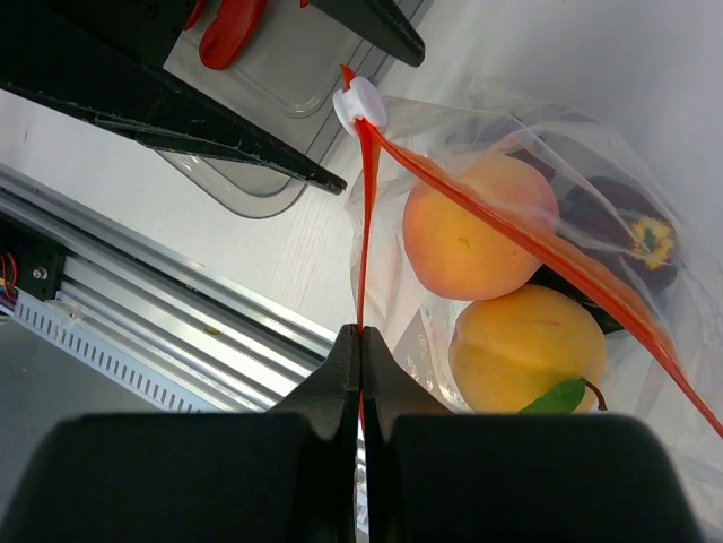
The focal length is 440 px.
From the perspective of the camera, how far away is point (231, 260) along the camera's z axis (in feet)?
1.358

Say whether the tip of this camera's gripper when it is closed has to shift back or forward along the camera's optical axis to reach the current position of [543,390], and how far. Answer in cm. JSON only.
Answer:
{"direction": "forward", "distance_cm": 5.9}

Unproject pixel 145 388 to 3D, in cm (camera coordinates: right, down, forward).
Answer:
(-23.8, 12.1, 47.2)

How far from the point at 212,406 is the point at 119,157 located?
264mm

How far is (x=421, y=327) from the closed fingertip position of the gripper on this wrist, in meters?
0.225

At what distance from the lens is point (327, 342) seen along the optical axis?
40.1 cm

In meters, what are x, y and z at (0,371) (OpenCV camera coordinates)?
(-0.452, 0.118, 0.541)

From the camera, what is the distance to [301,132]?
1.208 feet

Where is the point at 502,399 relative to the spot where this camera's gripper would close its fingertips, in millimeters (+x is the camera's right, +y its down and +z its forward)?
(68, 41, 66)

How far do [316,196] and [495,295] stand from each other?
0.204 m

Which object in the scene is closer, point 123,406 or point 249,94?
point 249,94

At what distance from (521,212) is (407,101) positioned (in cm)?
16.9

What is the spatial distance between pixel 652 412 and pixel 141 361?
474mm

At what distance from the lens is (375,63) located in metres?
0.337

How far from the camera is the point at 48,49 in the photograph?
0.312 feet

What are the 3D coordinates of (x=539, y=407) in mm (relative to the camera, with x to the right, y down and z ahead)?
(79, 60, 201)

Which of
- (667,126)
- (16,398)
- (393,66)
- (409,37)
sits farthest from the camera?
(16,398)

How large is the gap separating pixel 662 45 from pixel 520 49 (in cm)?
8.8

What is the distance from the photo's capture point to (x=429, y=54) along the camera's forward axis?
32.7 cm

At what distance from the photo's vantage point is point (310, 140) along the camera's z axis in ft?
1.205

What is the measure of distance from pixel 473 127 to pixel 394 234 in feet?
0.331

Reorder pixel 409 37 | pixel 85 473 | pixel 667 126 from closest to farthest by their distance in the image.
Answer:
pixel 85 473 < pixel 409 37 < pixel 667 126

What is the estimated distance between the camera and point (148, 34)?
0.145m

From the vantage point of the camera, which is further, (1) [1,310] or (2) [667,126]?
(1) [1,310]

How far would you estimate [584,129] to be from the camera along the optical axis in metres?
0.305

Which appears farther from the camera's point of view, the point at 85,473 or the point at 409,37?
the point at 409,37

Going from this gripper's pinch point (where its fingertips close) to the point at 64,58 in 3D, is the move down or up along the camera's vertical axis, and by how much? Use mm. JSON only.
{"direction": "up", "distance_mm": 68}
